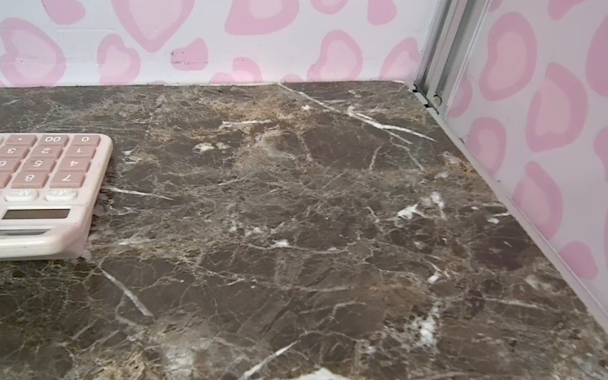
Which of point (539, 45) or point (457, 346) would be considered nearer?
point (457, 346)

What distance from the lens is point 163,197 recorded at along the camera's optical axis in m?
0.280

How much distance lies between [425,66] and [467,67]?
42 mm

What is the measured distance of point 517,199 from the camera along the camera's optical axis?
1.350 ft

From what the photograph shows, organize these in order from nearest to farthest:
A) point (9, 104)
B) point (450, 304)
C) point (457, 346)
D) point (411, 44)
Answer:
point (457, 346) < point (450, 304) < point (9, 104) < point (411, 44)

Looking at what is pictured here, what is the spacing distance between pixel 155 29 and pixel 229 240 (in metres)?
0.243

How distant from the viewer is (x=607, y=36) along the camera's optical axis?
0.337m

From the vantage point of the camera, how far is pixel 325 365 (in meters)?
0.206

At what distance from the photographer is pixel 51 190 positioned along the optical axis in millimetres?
234

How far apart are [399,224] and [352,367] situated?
4.45 inches

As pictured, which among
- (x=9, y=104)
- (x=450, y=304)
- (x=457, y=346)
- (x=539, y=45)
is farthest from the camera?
(x=539, y=45)

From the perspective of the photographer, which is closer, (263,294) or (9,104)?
(263,294)

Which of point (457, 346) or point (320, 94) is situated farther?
point (320, 94)

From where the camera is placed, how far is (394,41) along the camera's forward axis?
476 mm

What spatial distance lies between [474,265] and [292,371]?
13.8 centimetres

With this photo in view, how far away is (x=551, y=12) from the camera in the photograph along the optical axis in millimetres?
382

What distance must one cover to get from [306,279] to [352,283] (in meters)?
0.027

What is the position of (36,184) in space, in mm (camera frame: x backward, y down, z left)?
(-238, -3, 159)

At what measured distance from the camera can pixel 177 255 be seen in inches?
9.63

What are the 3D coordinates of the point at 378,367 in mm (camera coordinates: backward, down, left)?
(-210, 84, -37)

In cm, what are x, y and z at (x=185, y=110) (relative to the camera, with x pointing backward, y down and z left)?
(-36.6, -6.2, 10.3)

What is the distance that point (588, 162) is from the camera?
349 millimetres

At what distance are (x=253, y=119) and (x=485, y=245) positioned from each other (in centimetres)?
20.2
